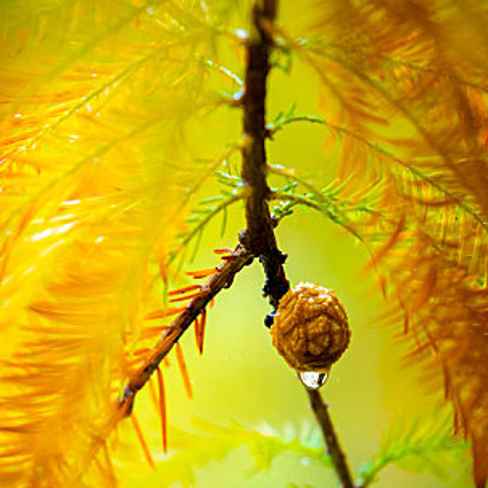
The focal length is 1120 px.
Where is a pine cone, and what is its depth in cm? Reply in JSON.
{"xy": [311, 329], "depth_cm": 23.5}
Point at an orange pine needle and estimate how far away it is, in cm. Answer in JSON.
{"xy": [163, 406], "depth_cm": 25.4}
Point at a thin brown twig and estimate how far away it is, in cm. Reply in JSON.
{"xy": [186, 319], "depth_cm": 24.9}
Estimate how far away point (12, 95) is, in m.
0.228
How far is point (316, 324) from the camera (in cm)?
23.5
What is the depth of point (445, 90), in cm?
23.0
